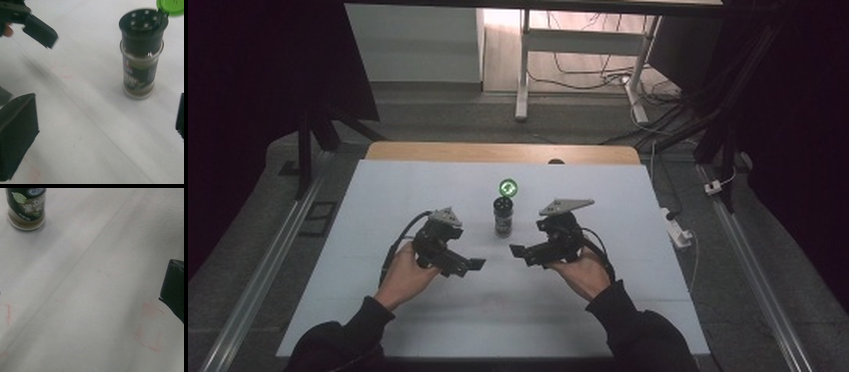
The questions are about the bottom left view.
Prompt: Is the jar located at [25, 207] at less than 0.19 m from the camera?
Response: yes

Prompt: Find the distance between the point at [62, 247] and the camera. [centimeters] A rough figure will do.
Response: around 19 cm

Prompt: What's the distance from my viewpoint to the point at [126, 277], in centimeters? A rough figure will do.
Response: around 20 cm

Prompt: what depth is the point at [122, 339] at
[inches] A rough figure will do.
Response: around 7 in

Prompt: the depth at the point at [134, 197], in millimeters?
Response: around 261 mm

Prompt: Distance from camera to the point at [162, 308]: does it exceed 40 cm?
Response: no

